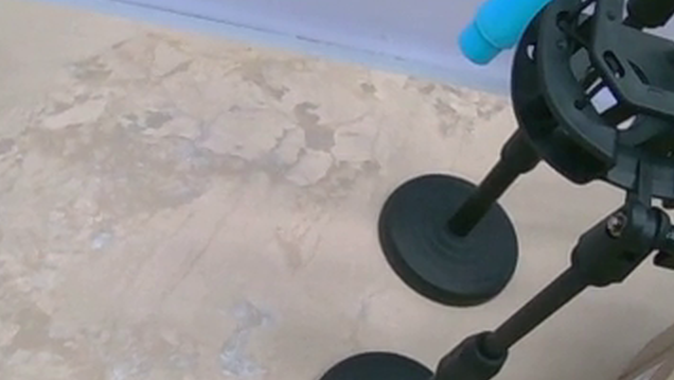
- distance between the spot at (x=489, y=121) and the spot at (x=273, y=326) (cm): 28.9
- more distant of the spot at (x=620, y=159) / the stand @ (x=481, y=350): stand @ (x=481, y=350)
